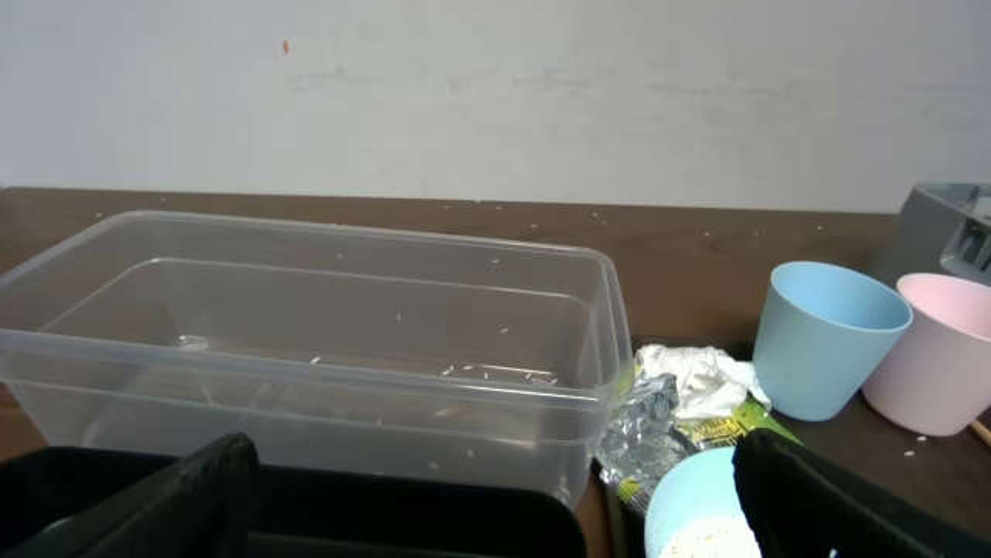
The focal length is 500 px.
If the gripper moves right in the camera's view, relative to the pale pink cup at pixel <926, 388> is it heading toward it or away from it? -> Toward it
Which side of the image, left or right, is nearer to the pale pink cup at pixel <926, 388>? -> Right
